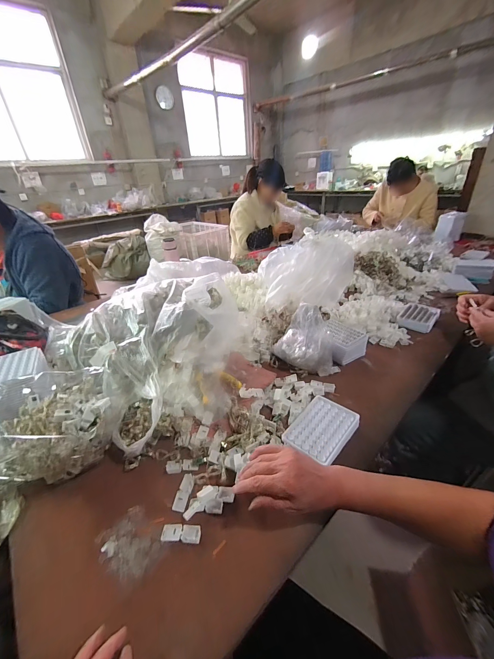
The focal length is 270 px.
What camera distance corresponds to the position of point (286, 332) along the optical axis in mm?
749

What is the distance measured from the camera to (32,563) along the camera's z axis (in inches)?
14.91

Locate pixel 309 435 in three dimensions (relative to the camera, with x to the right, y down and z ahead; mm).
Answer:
(119, 200, 509)

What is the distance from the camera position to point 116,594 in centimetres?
34.6

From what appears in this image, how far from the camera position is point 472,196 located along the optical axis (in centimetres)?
172.2

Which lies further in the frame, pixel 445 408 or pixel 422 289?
pixel 422 289

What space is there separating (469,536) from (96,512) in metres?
0.53

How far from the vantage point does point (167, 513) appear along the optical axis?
1.372ft

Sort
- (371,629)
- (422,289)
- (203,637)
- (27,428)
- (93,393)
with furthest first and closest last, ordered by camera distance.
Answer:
(422,289), (371,629), (93,393), (27,428), (203,637)

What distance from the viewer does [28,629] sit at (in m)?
0.32

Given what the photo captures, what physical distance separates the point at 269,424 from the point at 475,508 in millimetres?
323

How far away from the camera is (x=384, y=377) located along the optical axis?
66.4 cm

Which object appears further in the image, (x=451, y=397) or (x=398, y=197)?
(x=398, y=197)

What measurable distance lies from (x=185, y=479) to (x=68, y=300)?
119.9cm

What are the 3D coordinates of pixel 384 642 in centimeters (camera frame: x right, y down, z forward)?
(39.2, 89.3, 76.7)

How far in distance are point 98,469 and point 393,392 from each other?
639 mm

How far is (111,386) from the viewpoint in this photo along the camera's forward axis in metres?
0.57

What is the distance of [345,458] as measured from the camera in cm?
50.2

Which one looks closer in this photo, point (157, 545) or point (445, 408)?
point (157, 545)

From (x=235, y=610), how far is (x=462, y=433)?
789mm

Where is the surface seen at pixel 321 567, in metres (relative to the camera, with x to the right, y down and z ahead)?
(0.255, 0.812, 0.915)

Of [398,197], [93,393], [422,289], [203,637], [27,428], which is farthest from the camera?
[398,197]

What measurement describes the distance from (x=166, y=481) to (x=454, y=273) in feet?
4.52
